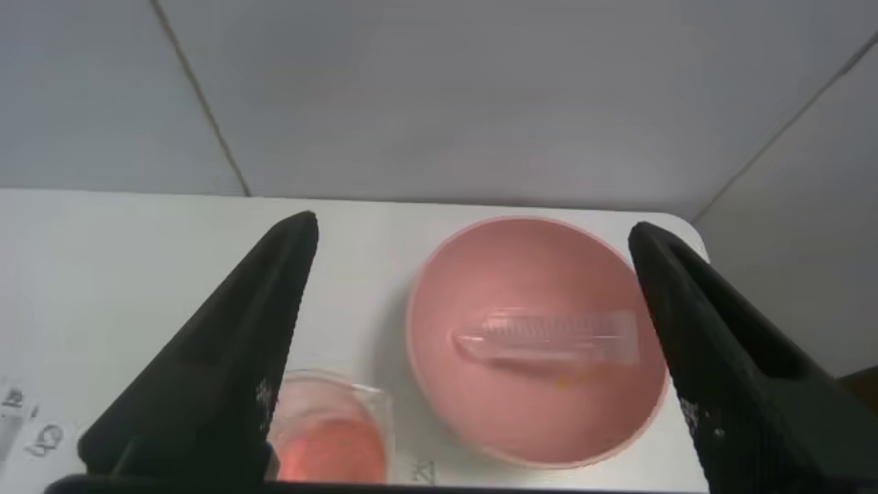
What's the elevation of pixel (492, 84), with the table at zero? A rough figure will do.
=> 5 inches
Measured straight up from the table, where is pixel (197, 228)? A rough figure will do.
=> 0 inches
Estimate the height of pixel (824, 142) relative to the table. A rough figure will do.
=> 4 inches
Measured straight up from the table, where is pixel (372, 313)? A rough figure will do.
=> 0 inches
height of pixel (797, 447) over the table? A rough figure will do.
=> 9 inches
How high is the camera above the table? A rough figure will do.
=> 12 inches
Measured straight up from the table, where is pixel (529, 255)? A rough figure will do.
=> 2 inches
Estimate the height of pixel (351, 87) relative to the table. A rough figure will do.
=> 4 inches
